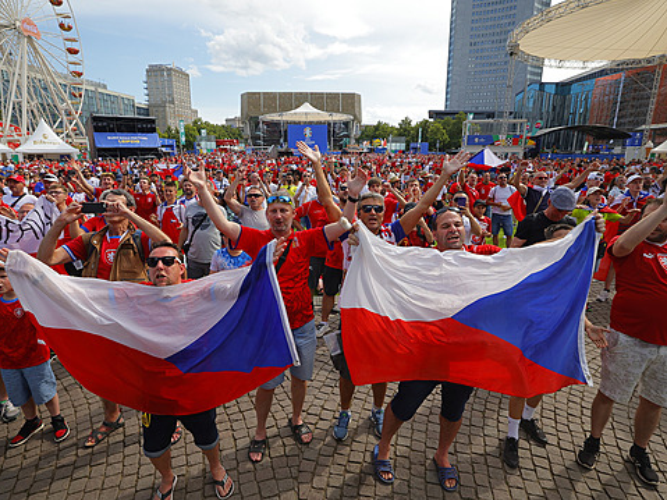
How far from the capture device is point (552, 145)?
72992mm

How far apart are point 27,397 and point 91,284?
1.81m

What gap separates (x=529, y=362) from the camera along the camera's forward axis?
2883mm

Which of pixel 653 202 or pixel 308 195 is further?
pixel 308 195

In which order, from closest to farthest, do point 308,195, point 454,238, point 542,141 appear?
point 454,238 < point 308,195 < point 542,141

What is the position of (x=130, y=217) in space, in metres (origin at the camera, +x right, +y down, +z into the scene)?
(-1.87, -0.29, 3.41)

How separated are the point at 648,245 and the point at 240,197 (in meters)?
7.55

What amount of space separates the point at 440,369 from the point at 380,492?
125cm

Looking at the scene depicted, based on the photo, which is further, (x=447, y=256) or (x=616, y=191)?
(x=616, y=191)

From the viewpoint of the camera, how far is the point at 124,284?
2804mm

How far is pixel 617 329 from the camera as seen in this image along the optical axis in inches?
133

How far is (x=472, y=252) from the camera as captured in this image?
344 centimetres

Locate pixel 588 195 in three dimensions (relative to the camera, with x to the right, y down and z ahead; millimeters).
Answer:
(3918, -827, 5754)

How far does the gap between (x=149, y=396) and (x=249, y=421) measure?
161 cm

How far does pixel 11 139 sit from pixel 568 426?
4505 cm

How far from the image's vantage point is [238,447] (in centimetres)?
362

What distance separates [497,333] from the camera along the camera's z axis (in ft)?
9.55

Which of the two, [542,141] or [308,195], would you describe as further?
[542,141]

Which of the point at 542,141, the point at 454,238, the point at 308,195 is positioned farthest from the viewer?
the point at 542,141

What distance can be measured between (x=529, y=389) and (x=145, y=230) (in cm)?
354

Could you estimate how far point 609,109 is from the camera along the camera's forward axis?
228 feet

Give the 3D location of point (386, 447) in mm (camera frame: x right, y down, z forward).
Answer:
(477, 1785, 3307)

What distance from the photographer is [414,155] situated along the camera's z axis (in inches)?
2236
